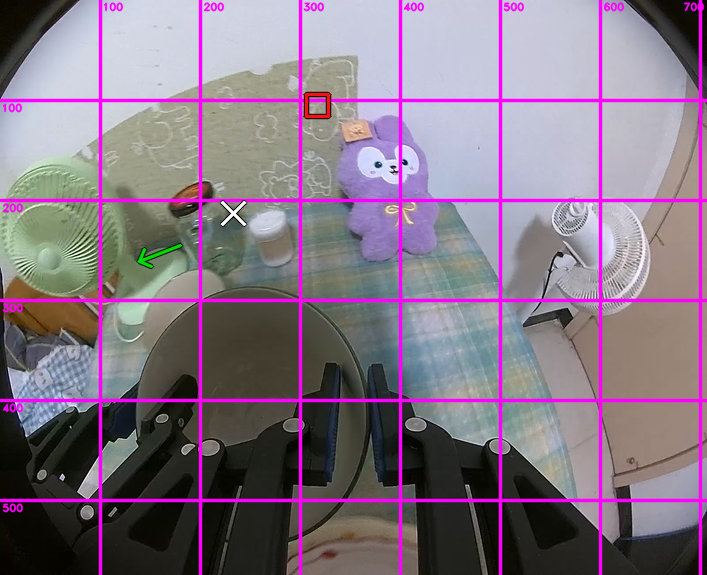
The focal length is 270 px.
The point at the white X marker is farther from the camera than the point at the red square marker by 0.131 m.
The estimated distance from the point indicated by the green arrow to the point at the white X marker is 0.223 m.
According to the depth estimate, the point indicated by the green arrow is 0.417 m from the camera.
